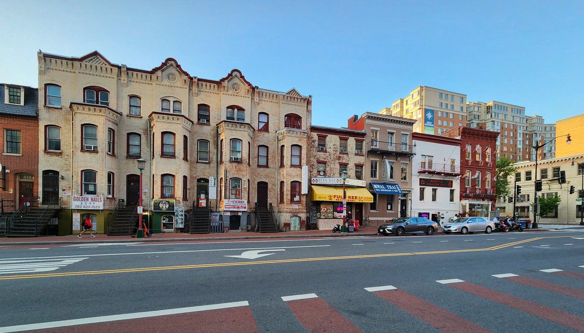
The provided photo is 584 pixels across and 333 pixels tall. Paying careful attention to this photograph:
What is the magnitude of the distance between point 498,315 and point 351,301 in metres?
2.71

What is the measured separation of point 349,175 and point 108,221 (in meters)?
20.8

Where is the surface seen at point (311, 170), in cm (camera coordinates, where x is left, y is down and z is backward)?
(-188, 39, -2647)

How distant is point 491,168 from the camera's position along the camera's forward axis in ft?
114

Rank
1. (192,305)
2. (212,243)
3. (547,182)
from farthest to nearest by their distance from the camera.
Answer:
(547,182), (212,243), (192,305)

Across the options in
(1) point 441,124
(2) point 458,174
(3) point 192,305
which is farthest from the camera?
(1) point 441,124

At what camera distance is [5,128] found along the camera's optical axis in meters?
19.2

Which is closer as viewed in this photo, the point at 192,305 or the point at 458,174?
the point at 192,305

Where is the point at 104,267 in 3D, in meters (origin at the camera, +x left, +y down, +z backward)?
(5.87, 3.16, -8.67)

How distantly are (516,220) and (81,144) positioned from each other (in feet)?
136

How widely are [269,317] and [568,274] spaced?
9.84 meters

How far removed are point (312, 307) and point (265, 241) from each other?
37.3 feet

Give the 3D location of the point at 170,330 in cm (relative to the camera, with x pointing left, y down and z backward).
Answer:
(195, 262, -443)

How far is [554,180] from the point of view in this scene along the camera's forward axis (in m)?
45.6

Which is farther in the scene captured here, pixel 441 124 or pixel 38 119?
pixel 441 124

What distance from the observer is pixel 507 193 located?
40344 mm

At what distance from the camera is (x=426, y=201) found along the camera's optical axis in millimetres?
30828

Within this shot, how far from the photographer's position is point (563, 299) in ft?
20.5

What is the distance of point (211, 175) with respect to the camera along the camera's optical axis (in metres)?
23.5

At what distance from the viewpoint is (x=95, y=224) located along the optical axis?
1959cm

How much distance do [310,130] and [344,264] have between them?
1868 cm

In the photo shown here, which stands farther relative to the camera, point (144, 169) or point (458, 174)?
point (458, 174)

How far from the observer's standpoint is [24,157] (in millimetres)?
19391
